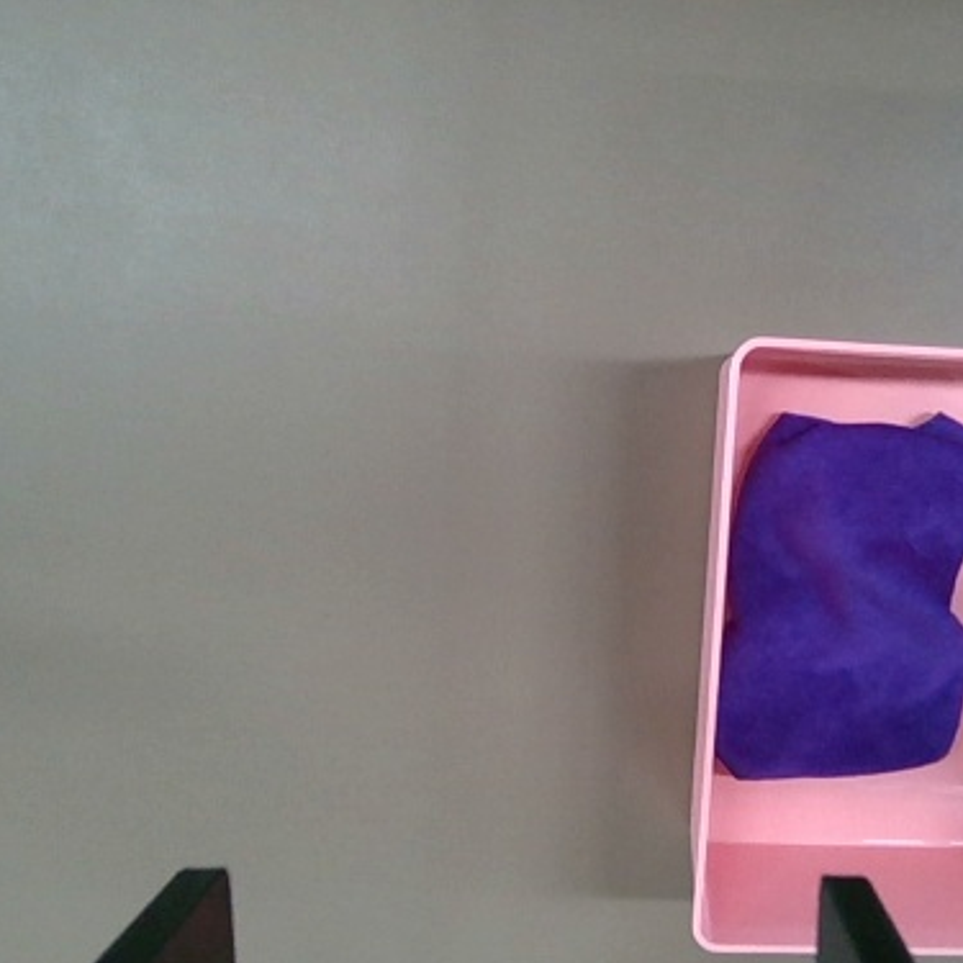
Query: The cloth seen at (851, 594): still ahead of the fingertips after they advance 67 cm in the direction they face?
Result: No
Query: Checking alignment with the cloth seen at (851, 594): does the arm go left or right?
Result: Right
